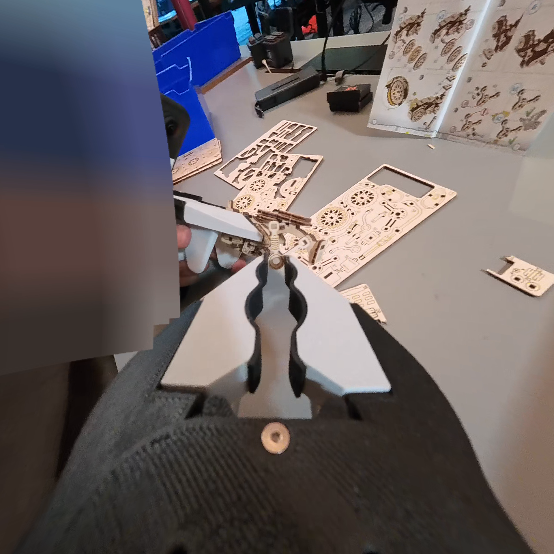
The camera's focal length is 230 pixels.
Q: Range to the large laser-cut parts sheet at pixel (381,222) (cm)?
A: 23.4 cm, roughly.
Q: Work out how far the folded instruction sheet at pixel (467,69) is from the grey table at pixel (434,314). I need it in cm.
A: Best guess: 25.1 cm.
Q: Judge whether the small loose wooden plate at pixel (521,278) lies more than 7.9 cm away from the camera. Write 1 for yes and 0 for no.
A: 1
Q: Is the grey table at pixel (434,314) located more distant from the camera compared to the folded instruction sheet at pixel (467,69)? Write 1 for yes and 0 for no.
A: 0
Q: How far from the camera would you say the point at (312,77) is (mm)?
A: It's about 447 mm away.
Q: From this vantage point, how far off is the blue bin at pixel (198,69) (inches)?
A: I'd estimate 27.1 in.
